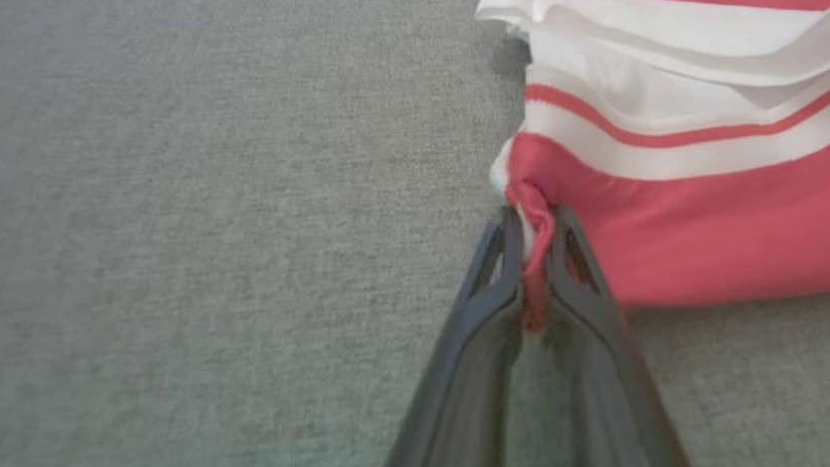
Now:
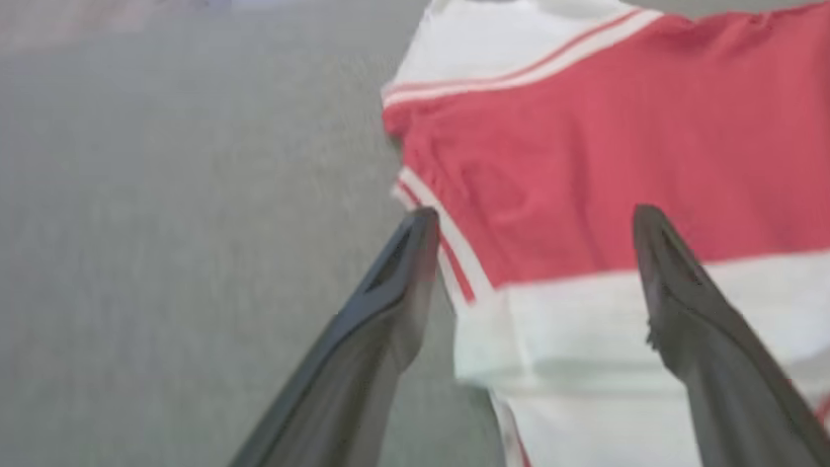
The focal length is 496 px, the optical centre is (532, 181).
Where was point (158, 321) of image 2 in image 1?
[236, 296]
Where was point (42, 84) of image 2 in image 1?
out of view
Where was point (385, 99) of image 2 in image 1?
moved
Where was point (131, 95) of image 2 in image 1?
out of view
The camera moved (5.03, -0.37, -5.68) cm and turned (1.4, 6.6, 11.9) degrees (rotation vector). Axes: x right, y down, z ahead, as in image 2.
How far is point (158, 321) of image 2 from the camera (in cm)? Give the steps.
Match in image 1: (236, 296)
Lens distortion: too large to triangulate
Depth by eye ≈ 15.2 cm
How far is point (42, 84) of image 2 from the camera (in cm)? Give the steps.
Match in image 1: out of view, so can't triangulate
Depth by eye ≈ 24.6 cm
